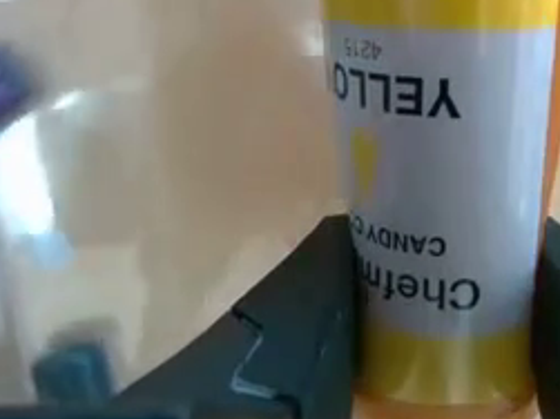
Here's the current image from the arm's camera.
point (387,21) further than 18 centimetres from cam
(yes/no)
no
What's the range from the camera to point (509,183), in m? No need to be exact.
0.08 metres
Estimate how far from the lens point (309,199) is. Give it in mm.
221 millimetres
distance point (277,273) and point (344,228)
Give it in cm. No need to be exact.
2 centimetres
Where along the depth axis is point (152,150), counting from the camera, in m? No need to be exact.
0.21 metres
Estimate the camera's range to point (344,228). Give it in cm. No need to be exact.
10 centimetres
